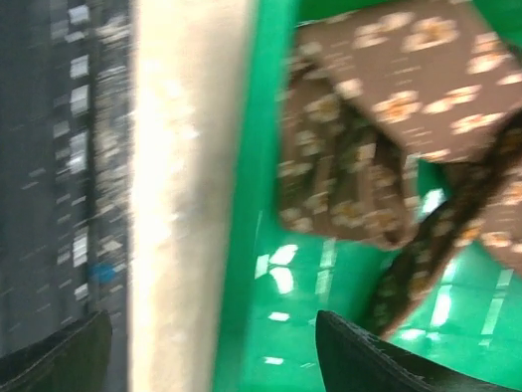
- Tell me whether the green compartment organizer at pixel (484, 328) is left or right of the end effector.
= right
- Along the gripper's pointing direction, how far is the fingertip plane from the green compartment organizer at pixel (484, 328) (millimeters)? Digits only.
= 32
